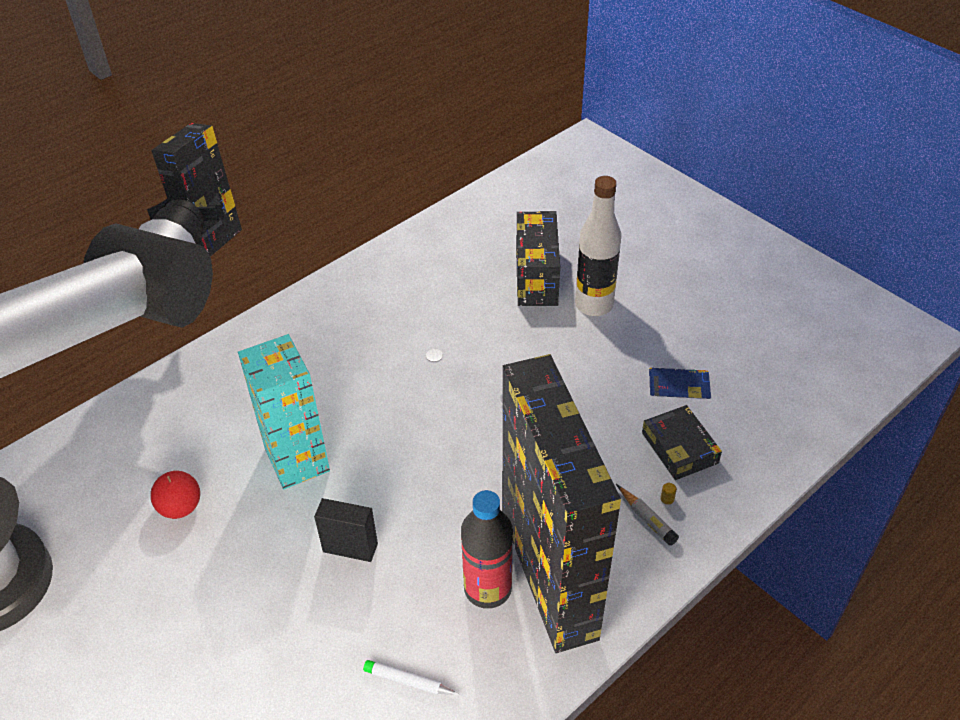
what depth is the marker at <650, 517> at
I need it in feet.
4.2
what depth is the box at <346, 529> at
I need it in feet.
4.0
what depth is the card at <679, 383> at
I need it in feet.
4.7
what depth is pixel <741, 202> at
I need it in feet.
5.6
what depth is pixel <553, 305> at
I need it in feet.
5.1
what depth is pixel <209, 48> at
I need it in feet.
12.8
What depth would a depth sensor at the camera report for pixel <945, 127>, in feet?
4.5
